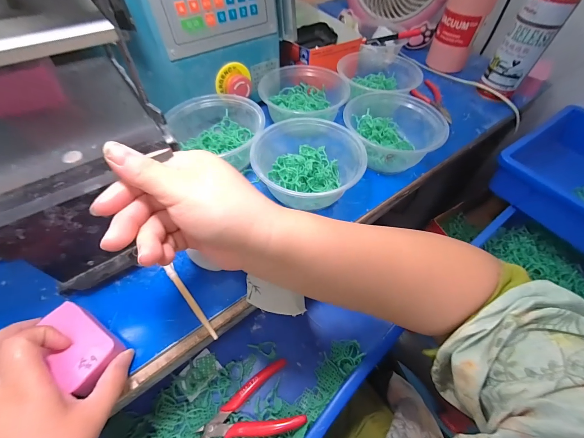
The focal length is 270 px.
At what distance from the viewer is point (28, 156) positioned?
0.582 ft

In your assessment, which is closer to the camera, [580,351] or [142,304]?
[580,351]

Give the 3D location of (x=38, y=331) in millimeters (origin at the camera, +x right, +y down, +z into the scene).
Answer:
(-196, 87, 208)

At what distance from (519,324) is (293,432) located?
27.3 cm

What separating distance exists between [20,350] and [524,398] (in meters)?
0.332

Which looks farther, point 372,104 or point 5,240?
point 372,104

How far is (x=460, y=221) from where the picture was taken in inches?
25.69

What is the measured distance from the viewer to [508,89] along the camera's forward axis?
0.475 meters

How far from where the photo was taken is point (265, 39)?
394 millimetres

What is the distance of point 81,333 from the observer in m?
0.232

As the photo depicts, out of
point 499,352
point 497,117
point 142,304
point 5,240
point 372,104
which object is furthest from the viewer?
point 497,117

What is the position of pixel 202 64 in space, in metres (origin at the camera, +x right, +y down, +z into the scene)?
(-0.121, -0.209, 0.366)

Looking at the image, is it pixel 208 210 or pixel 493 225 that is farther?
pixel 493 225

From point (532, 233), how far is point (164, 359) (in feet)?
2.188

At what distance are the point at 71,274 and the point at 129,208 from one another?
16.6 centimetres

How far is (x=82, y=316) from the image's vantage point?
0.240 metres

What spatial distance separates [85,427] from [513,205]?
64.6 centimetres

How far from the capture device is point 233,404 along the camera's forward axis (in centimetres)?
32.7

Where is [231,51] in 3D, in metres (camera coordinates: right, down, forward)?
(-0.085, -0.234, 0.378)

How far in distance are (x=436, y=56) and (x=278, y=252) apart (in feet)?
1.951

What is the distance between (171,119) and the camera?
36.6 centimetres

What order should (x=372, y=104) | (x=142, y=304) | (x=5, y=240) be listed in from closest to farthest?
(x=5, y=240), (x=142, y=304), (x=372, y=104)

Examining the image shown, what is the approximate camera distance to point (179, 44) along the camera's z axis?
335 millimetres
